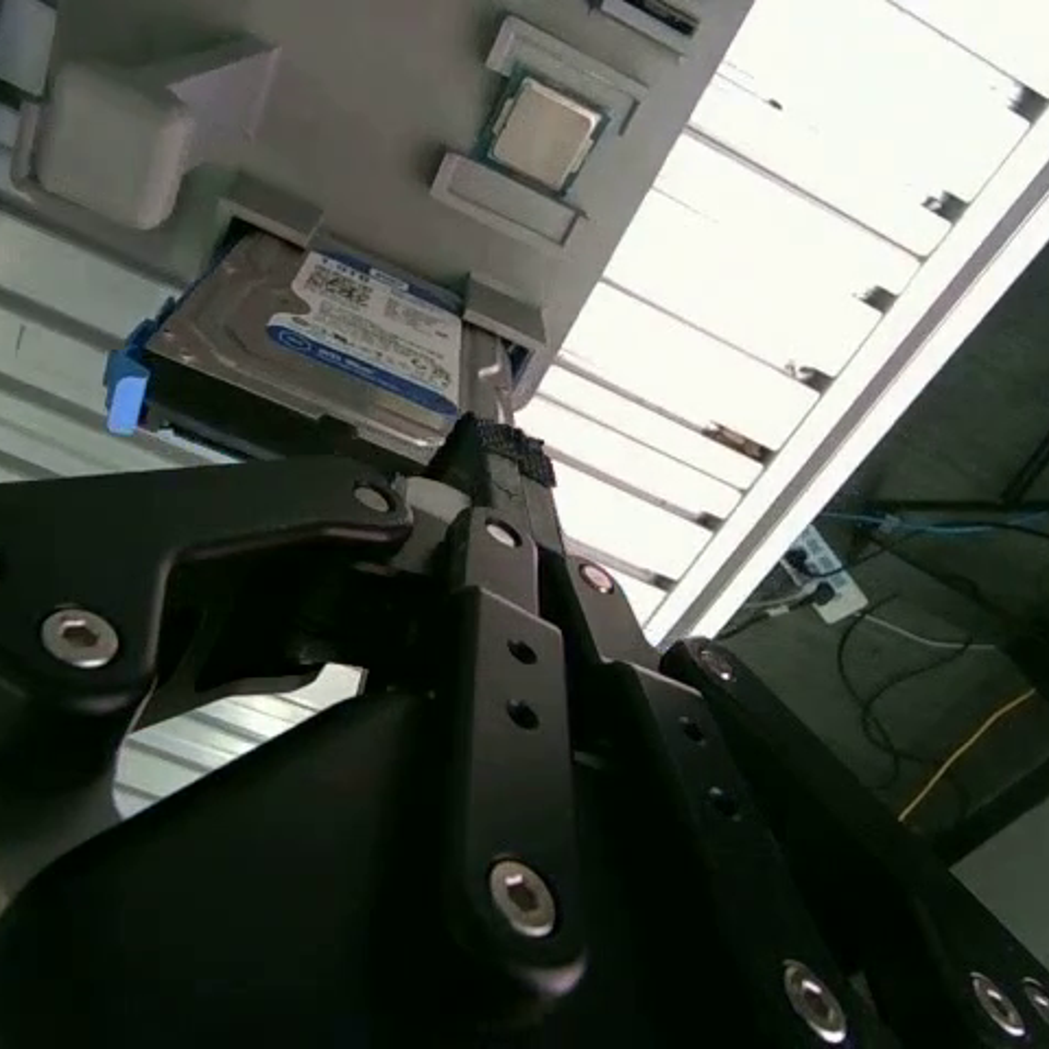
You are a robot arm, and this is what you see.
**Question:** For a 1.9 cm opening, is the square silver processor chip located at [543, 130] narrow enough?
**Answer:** no

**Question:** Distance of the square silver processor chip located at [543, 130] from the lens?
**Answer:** 12.1 in

